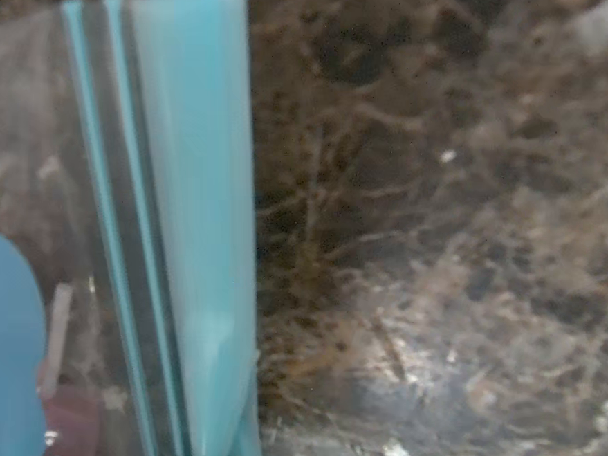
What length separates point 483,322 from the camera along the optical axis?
0.09 m

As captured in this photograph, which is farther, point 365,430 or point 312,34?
point 365,430

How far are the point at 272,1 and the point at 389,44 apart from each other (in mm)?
17

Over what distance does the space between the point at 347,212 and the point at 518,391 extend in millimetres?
45

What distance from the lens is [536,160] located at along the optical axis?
0.08 m

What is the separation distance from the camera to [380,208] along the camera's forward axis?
0.08 metres

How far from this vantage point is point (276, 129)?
0.07 m

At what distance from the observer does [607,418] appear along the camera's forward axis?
97 mm

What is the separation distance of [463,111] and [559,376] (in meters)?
0.05

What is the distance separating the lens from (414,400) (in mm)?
91

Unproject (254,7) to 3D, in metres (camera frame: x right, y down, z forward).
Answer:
(-0.008, -0.029, 0.066)

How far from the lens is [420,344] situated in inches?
3.44

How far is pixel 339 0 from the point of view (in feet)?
0.22

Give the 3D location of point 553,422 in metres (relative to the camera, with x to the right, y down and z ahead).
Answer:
(0.043, 0.033, 0.096)

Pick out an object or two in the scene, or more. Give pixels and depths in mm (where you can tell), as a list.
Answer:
- marble counter (549, 256): 85 mm
- ziploc bag (4, 112)
